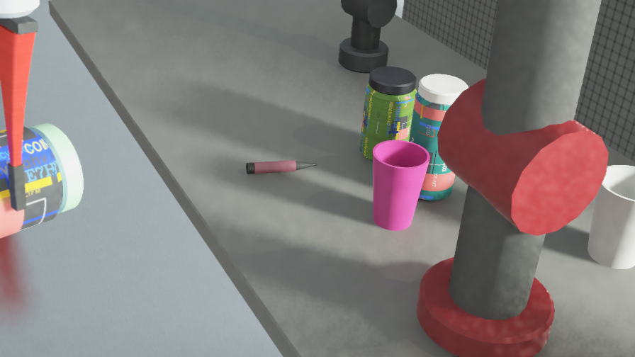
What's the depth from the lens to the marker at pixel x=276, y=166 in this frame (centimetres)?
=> approximately 103.2 centimetres
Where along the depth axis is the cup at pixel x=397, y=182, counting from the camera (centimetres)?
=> approximately 90.2 centimetres
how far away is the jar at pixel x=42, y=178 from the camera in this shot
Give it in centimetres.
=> approximately 49.9 centimetres
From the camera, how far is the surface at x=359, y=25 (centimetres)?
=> approximately 130.4 centimetres
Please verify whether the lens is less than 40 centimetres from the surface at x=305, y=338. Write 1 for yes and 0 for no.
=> 0
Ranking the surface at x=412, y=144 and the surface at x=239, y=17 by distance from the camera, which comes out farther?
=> the surface at x=239, y=17
